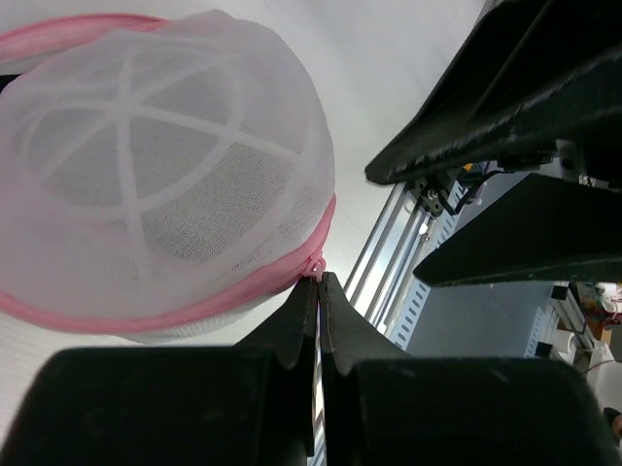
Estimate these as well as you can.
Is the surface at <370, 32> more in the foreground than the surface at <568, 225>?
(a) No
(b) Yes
a
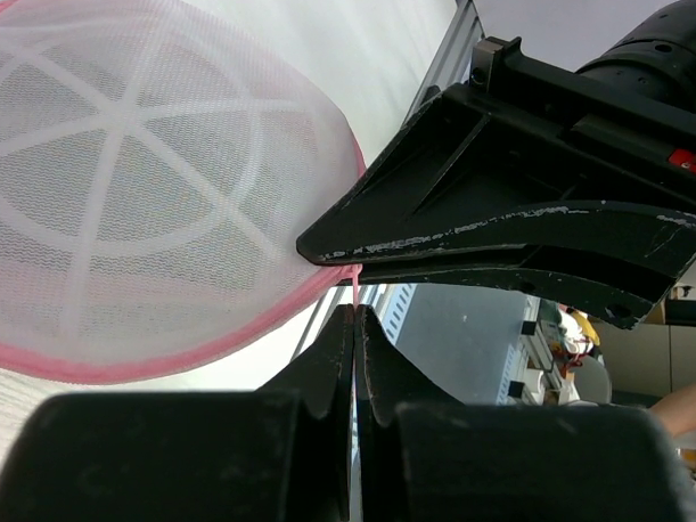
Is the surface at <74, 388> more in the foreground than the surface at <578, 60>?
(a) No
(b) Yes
b
